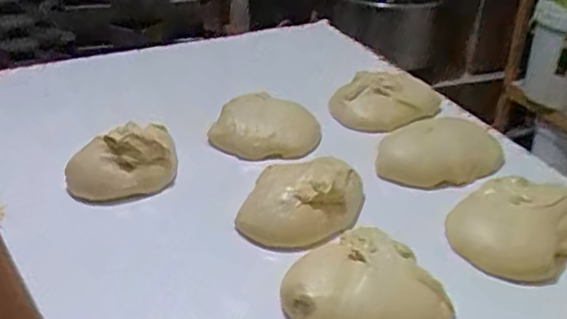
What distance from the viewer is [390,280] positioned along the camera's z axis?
0.713m

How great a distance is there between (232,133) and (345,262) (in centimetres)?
43.6

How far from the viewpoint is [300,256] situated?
814 mm

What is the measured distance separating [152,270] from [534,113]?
174.2 centimetres

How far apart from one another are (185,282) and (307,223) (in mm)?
217

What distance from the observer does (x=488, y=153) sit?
0.958m

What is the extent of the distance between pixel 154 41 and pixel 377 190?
3.182ft

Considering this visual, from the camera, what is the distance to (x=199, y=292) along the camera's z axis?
85.5 cm

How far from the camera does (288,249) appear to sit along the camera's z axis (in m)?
0.828

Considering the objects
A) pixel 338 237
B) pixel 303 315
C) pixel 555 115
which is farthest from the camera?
pixel 555 115

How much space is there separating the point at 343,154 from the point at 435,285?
0.387 metres

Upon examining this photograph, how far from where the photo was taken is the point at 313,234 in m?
0.831

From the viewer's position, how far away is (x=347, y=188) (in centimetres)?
84.2

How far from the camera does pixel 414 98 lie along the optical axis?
1.152 meters

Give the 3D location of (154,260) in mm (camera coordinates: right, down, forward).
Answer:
(-215, 169, 933)

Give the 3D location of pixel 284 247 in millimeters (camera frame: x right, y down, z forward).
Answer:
(2, 131, 833)

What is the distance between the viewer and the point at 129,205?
0.968 meters

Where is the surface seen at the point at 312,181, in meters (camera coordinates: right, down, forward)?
(0.044, 0.034, 0.851)

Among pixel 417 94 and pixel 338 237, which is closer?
pixel 338 237

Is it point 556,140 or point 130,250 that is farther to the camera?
point 556,140

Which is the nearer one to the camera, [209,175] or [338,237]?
[338,237]

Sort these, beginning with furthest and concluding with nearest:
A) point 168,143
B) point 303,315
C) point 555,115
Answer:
point 555,115, point 168,143, point 303,315

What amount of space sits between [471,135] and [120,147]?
0.593 metres
